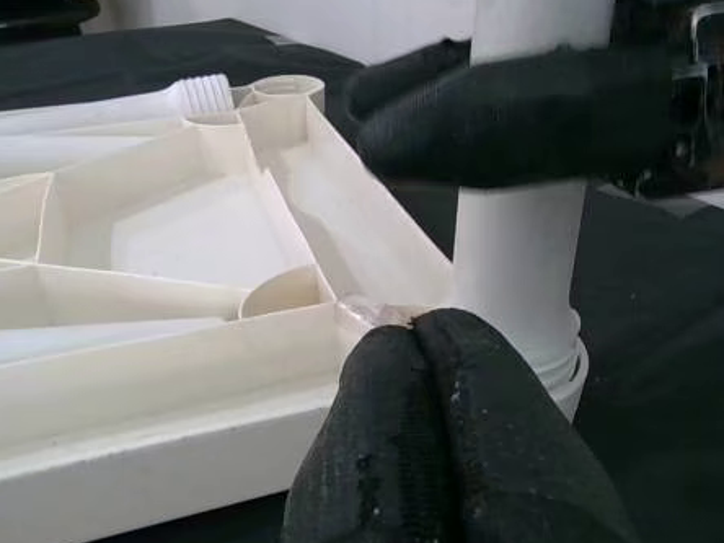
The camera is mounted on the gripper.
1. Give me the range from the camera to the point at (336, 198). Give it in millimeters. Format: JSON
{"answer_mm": 344}
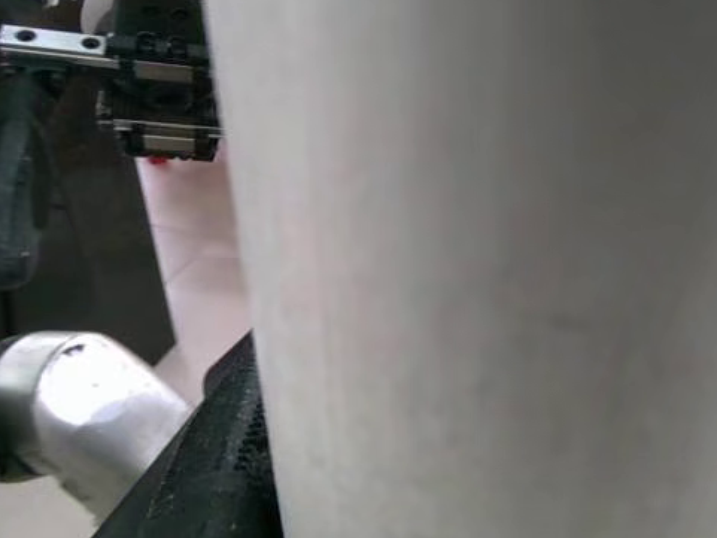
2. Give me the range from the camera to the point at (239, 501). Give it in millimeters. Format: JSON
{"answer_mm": 66}
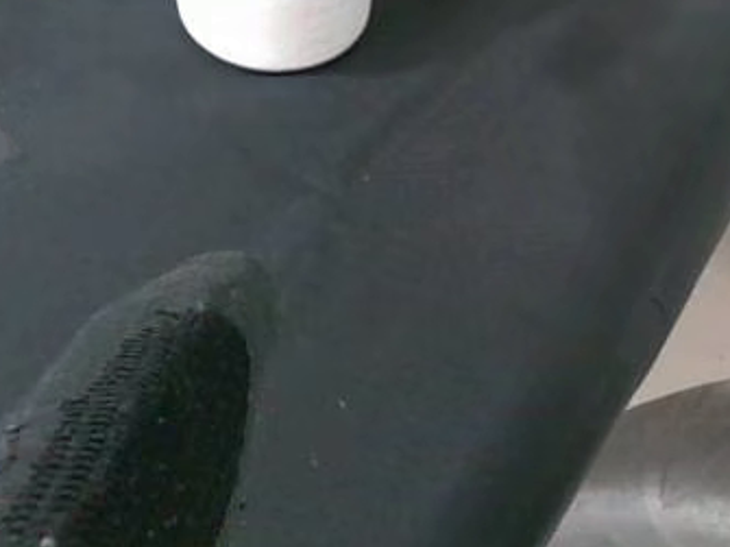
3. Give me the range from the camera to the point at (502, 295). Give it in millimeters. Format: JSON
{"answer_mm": 212}
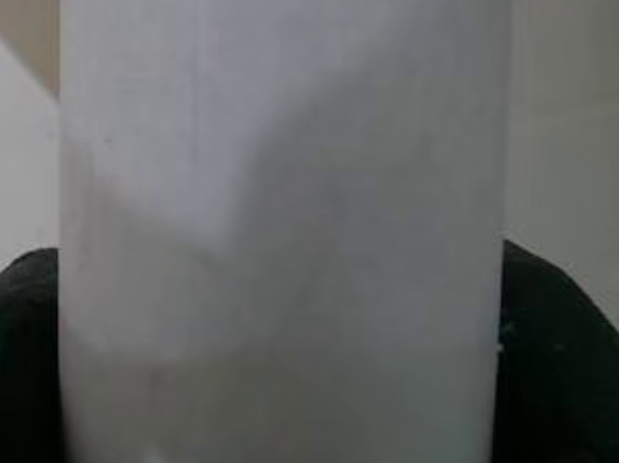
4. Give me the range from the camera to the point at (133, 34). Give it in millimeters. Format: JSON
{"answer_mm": 61}
